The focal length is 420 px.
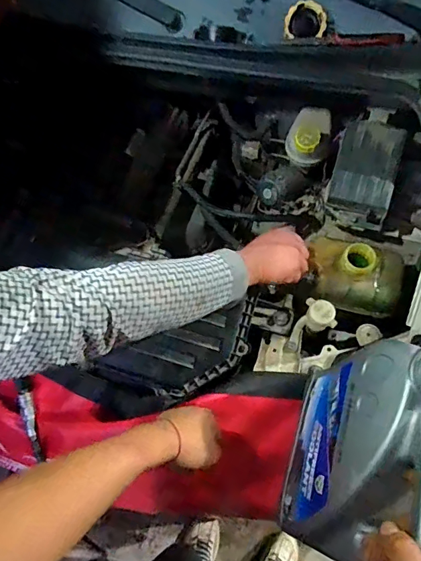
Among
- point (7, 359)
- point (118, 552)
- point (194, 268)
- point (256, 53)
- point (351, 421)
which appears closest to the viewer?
point (7, 359)

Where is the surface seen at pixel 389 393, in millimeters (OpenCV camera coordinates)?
(178, 113, 419)

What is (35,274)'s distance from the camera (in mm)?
434

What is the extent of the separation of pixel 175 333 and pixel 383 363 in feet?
1.073

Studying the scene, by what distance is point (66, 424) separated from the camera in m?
0.703

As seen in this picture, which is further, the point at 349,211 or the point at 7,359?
the point at 349,211

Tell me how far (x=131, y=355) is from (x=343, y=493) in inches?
15.11

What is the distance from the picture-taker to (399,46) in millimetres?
624

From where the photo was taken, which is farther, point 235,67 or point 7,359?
point 235,67

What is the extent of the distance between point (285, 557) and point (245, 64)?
4.172ft

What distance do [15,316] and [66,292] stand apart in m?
0.055

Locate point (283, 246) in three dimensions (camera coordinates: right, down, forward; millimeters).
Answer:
(111, -53, 644)

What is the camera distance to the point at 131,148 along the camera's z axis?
0.886m

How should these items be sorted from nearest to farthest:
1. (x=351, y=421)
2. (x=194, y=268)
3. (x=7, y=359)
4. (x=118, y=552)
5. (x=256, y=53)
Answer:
1. (x=7, y=359)
2. (x=351, y=421)
3. (x=194, y=268)
4. (x=256, y=53)
5. (x=118, y=552)

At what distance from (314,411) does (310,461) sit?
61mm

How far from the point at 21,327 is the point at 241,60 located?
542 mm

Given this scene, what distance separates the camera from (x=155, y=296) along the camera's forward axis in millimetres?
492

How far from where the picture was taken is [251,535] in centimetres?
130.7

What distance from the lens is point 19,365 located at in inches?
16.34

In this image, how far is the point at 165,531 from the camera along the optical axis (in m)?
1.284

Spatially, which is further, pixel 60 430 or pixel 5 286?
pixel 60 430

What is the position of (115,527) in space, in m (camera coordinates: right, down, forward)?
(-0.287, 0.751, 1.276)

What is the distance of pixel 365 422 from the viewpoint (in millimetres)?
430
